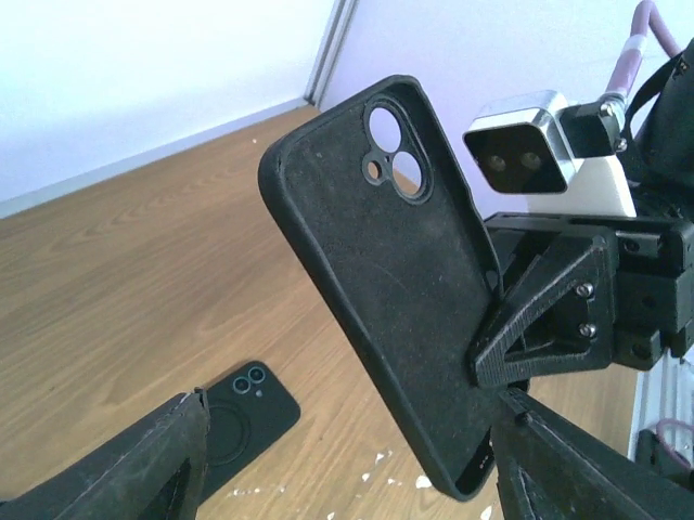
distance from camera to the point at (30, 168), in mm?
~454 mm
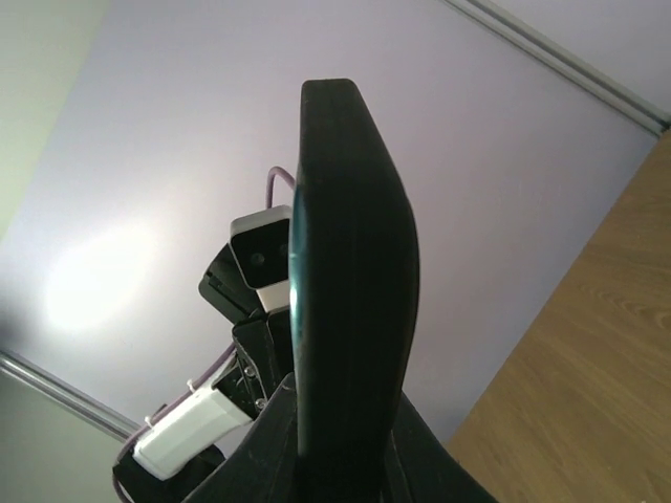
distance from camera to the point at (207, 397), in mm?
~396 mm
